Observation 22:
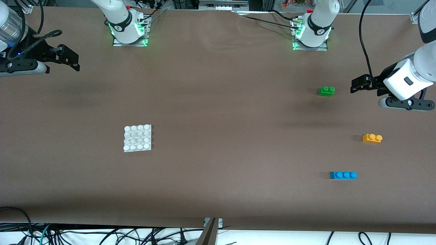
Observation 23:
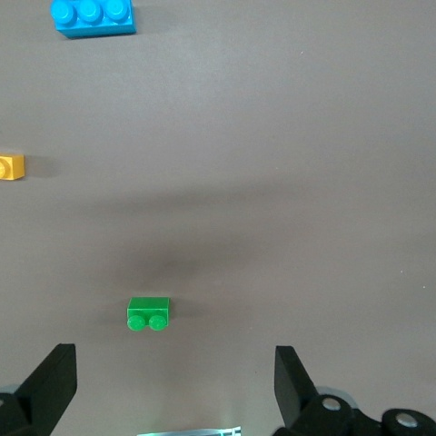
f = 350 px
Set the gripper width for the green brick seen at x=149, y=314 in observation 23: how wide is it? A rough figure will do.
Best guess: 5 centimetres.
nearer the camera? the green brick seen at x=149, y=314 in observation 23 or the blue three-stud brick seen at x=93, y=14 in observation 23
Closer: the blue three-stud brick
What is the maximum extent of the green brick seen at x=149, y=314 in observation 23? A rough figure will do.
I'd put the green brick seen at x=149, y=314 in observation 23 at 7 centimetres.
